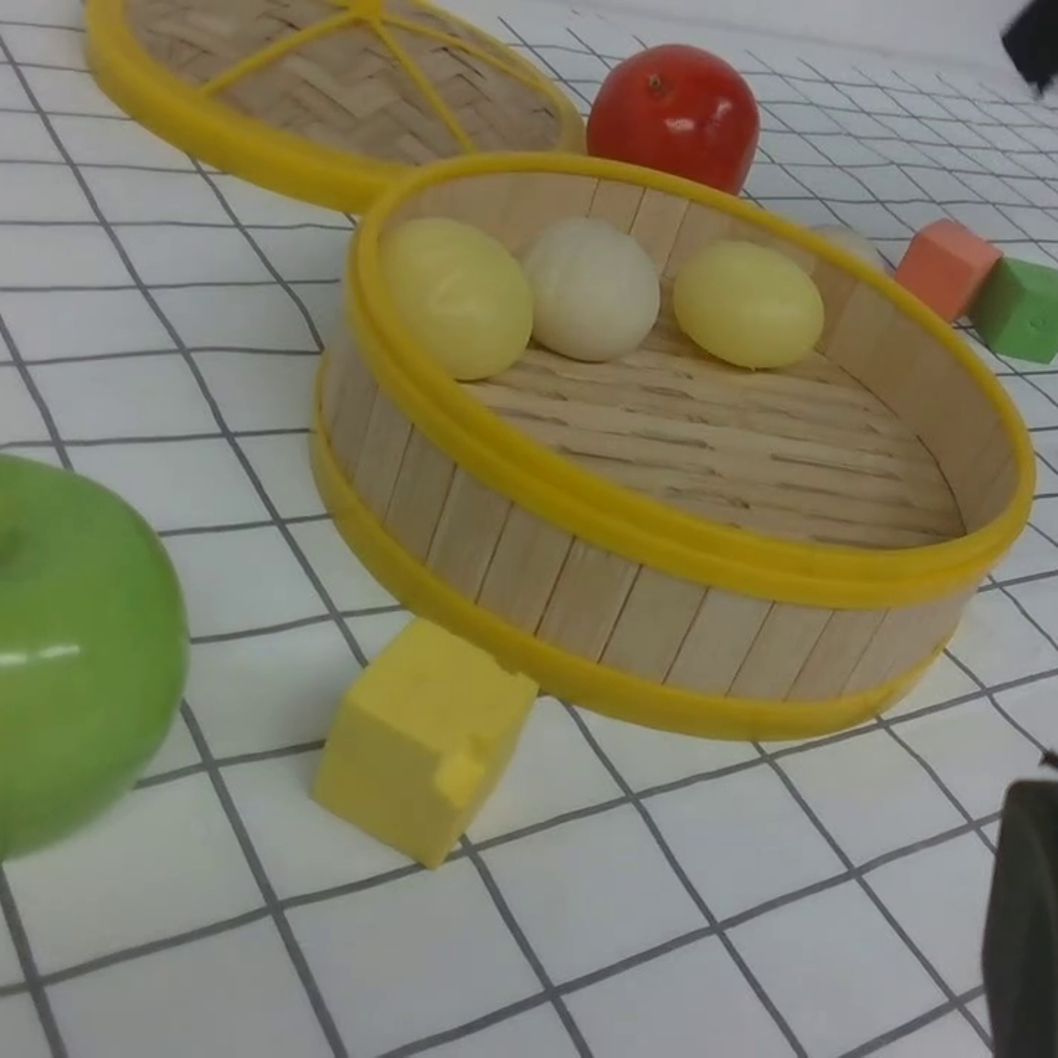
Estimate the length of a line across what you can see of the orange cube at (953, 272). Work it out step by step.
Actual size ≈ 3.8 cm
Opposite edges: (911, 244), (978, 289)
Size in pixels = √((978 − 911)² + (289 − 244)²) = 81 px
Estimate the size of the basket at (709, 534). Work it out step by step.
Actual size ≈ 18.4 cm
Opposite edges: (347, 310), (970, 594)
Size in pixels = √((970 − 347)² + (594 − 310)²) = 685 px
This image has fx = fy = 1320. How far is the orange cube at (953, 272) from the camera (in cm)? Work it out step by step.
Depth = focal length × actual size ÷ size in pixels = 1320 × 3.8 ÷ 81 = 61.9 cm
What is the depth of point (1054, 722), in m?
0.42
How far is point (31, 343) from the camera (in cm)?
39.2
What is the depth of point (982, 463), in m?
0.43
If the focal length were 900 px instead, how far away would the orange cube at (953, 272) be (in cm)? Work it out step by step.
Depth = focal length × actual size ÷ size in pixels = 900 × 3.8 ÷ 81 = 42.2 cm
